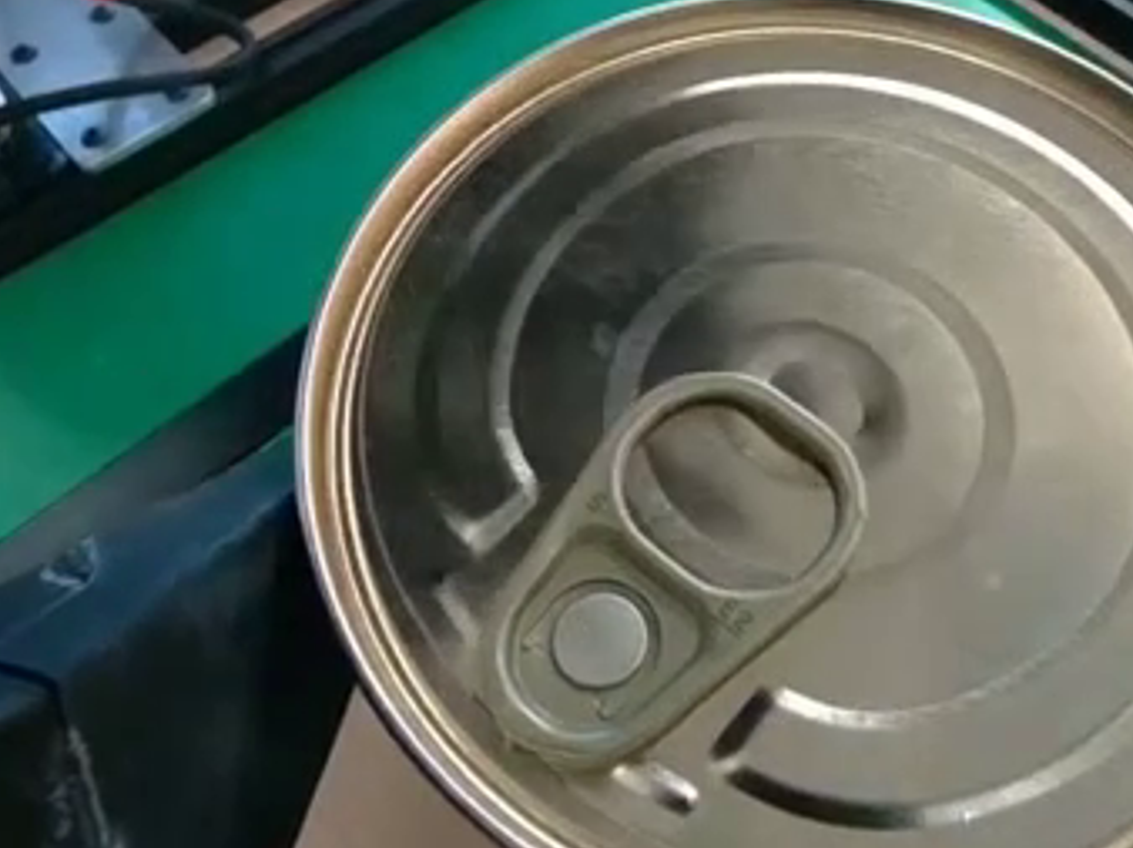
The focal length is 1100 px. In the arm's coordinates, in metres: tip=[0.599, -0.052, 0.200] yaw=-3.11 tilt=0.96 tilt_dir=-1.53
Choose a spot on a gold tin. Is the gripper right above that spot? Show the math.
Gold tin: at (826, 434)
Going straight down, the gripper lands at: (839, 468)
Gap right in the picture ~ -0.003 m
Gap up in the picture ~ -0.008 m, ignoring height (the point only appears above the landing spot because of the viewpoint)
Picture right, in the arm's axes = (cos(yaw), sin(yaw)) = (cos(-3.11), sin(-3.11)) = (-1.000, -0.032)
Picture up, in the arm's axes = (-sin(yaw), cos(yaw)) = (0.032, -1.000)
Move = gap right * picture right + gap up * picture up = -0.003 * (-1.000, -0.032) + (-0.008) * (0.032, -1.000) = (0.003, 0.008) m
Target = tip + move = (0.599, -0.052) + (0.003, 0.008) = (0.602, -0.044) m
Length of the move = sqrt(0.003**2 + 0.008**2) = 0.009 m
Lined up (within 0.02 m)? 0.009 < 0.02, so yes
